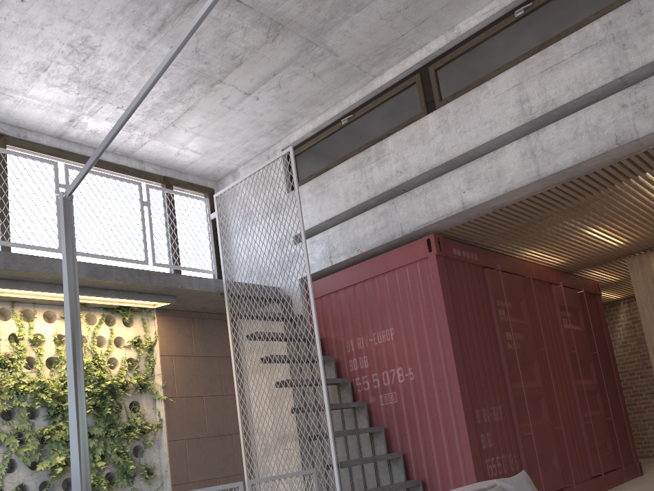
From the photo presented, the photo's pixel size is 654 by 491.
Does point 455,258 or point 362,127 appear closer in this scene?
point 455,258

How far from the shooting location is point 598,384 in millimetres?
8537

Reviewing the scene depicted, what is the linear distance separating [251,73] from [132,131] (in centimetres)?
172

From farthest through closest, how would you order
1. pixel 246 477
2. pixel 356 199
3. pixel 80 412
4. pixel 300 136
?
pixel 300 136, pixel 356 199, pixel 246 477, pixel 80 412

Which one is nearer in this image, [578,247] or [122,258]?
[122,258]

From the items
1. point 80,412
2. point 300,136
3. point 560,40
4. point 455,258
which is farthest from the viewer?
point 300,136

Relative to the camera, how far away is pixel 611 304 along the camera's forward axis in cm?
1240

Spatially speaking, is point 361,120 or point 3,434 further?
point 361,120

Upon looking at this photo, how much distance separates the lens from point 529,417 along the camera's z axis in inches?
252

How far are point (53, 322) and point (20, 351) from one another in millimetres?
495

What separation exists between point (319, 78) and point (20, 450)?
496 cm

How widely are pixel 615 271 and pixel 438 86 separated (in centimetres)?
497

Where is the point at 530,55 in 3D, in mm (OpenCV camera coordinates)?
(1878, -1728, 5880)

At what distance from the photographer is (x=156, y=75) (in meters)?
3.01

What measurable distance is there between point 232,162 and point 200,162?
424 millimetres

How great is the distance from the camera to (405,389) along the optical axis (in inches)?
247

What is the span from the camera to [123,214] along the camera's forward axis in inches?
298

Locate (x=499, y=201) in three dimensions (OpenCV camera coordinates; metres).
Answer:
(1.66, -0.41, 5.92)

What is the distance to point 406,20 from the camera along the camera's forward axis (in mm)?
6247

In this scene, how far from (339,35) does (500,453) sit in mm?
4543

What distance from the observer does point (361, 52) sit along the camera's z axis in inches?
260

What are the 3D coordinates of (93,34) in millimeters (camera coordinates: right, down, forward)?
(-2127, -1890, 5792)

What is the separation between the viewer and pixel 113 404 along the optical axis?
254 inches
